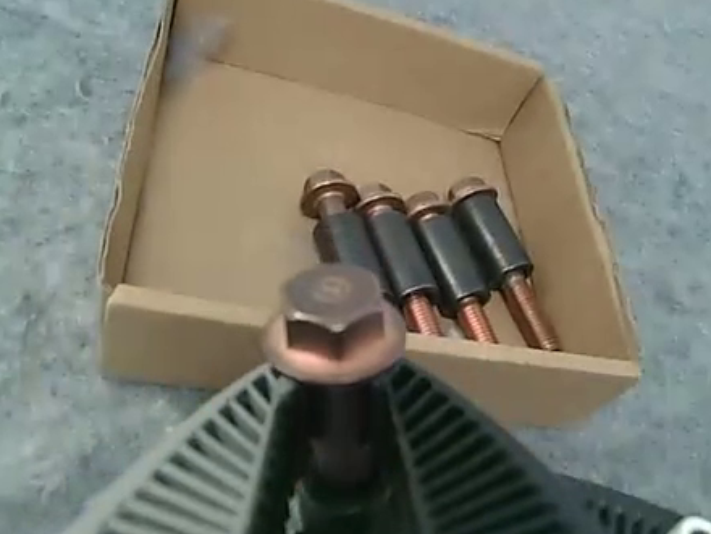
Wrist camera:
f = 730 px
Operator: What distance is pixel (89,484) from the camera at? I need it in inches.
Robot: 7.0
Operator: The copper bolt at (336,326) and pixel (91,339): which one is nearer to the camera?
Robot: copper bolt at (336,326)
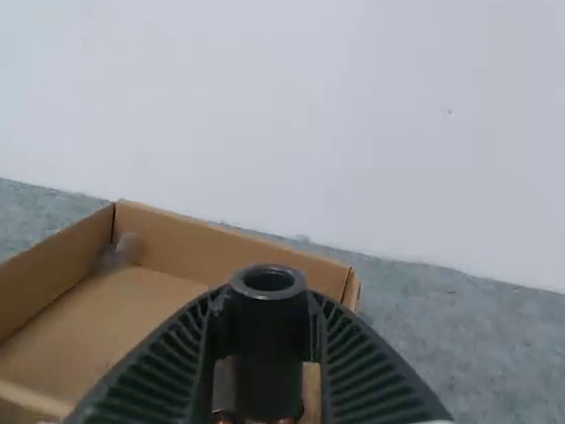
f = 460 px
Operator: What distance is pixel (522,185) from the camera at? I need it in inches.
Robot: 13.6
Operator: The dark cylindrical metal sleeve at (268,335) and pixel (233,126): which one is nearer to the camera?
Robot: dark cylindrical metal sleeve at (268,335)
